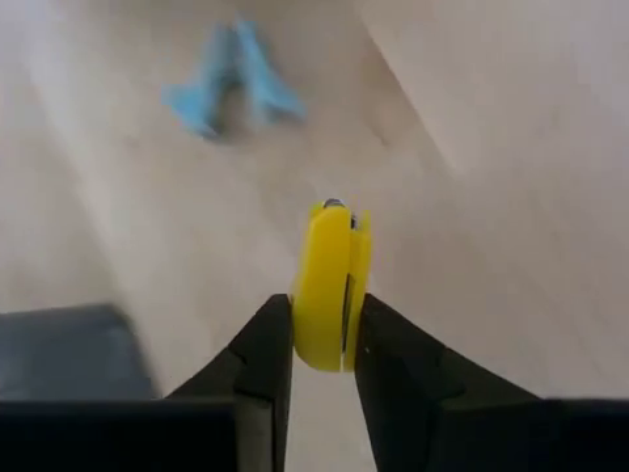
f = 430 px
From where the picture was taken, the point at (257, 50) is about 16.6 centimetres away.
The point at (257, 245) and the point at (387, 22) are 10.8 centimetres apart.
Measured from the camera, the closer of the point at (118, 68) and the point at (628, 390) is the point at (628, 390).
